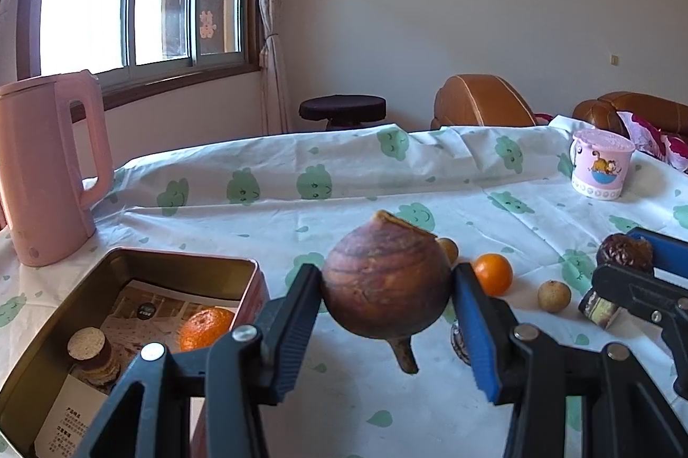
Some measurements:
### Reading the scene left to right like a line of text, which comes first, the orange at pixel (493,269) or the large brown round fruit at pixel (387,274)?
The large brown round fruit.

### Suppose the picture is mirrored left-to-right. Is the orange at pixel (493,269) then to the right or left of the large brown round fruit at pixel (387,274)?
Left.

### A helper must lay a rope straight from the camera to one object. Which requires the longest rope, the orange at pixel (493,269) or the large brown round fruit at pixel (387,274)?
The orange.

